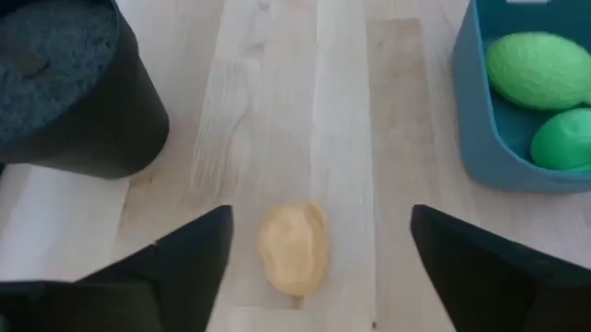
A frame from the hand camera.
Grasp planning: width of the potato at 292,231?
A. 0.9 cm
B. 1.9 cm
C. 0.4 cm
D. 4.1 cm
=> D
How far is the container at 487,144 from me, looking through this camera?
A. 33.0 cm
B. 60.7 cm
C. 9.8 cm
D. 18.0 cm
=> D
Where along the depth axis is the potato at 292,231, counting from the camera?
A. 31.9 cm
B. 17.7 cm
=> B
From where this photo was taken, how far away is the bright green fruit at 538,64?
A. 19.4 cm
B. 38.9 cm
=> A
